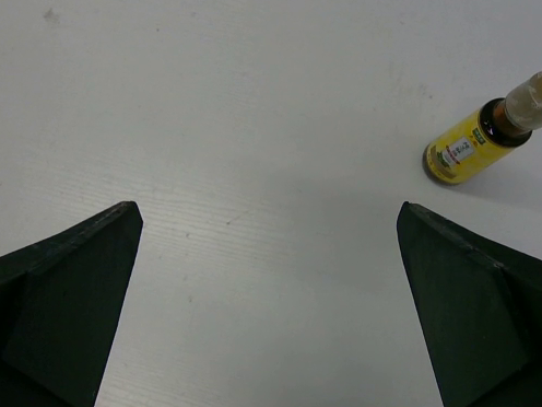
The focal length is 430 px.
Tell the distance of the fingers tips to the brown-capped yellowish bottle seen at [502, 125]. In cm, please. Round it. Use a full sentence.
Measured at the fingertips, my distance to the brown-capped yellowish bottle seen at [502, 125] is 21 cm.
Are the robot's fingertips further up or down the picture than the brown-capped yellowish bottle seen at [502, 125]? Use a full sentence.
In the picture, the robot's fingertips appear further down.
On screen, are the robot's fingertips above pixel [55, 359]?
Yes.
